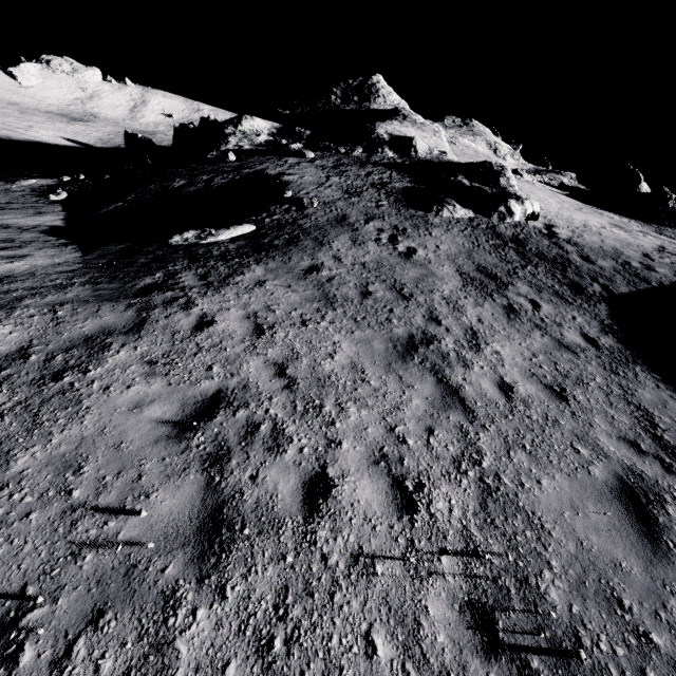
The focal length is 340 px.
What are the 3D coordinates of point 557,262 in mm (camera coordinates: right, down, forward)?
(8774, -3023, 13531)

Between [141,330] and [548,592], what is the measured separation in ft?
22.5

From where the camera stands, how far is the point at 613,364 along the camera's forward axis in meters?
7.65

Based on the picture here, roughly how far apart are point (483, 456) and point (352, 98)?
157 ft

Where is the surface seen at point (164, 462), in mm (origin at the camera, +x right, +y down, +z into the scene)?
(-2028, 1449, 3945)

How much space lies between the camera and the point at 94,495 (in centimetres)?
353

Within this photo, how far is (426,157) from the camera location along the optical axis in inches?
1088

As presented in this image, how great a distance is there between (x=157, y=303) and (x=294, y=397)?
3.90 metres

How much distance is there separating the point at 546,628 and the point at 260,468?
3.23 m

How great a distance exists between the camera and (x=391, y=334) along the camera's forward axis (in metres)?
7.32

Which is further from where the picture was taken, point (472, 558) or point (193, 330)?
point (193, 330)

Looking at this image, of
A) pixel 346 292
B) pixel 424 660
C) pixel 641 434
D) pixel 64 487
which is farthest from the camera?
pixel 346 292

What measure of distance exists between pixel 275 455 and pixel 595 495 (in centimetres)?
421

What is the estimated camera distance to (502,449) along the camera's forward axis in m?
4.93

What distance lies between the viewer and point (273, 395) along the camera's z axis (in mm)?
5184

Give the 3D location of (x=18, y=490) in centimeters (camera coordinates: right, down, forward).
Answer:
(-331, 158, 350)

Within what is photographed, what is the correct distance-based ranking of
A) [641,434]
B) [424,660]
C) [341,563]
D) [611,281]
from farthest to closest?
1. [611,281]
2. [641,434]
3. [341,563]
4. [424,660]

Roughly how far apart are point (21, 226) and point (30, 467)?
12.7 metres

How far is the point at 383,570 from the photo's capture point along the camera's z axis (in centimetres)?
335

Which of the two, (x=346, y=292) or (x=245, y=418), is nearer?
(x=245, y=418)

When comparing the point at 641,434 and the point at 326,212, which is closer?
the point at 641,434

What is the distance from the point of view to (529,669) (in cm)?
291

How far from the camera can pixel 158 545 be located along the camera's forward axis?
3.20 metres
